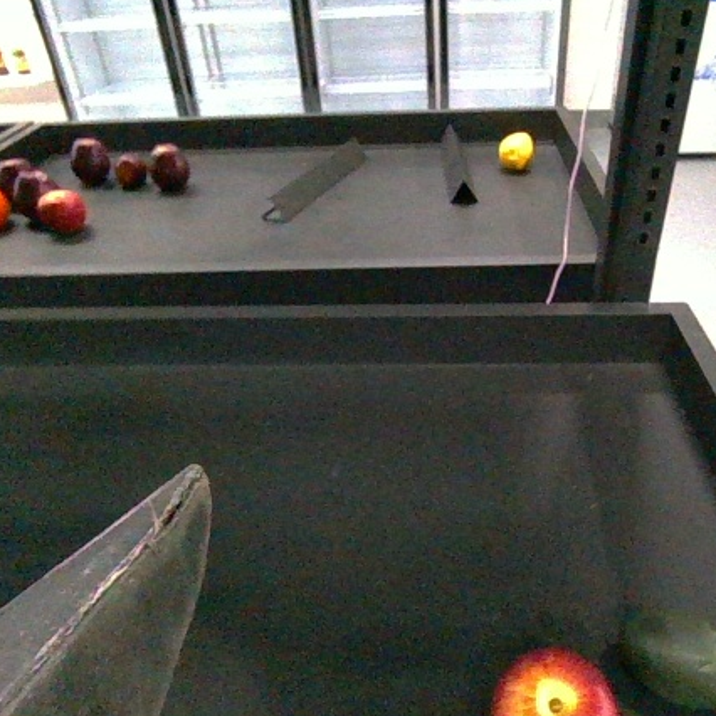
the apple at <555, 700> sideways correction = 2.7 in to the right
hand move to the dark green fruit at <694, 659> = 6.7 in to the right / 13.3 in down / 8.1 in forward
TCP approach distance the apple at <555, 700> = 6.6 in
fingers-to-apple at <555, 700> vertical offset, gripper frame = 12.7 in down
